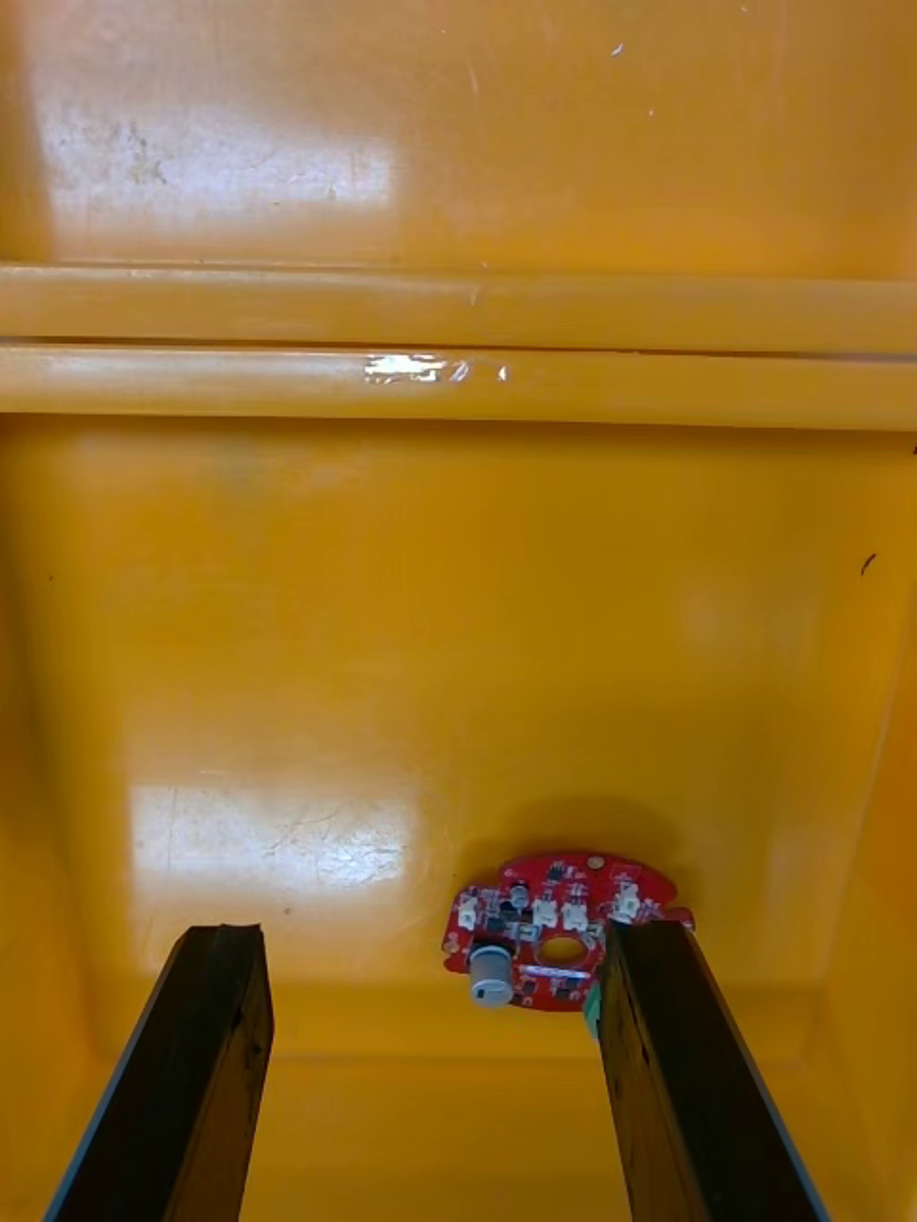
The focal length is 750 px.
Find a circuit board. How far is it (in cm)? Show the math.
Position in the image: (554, 930)
Opposite edges: (470, 987), (637, 863)
Span in the image = sqrt((637 - 470)^2 + (987 - 863)^2) = 208 px
Physical span ≈ 7.7 cm
Distance = focal length * physical span / span in the image = 750 * 7.7 / 208 = 27.8 cm
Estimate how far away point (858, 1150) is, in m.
0.284
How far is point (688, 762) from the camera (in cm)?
26.9
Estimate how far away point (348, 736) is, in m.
0.265
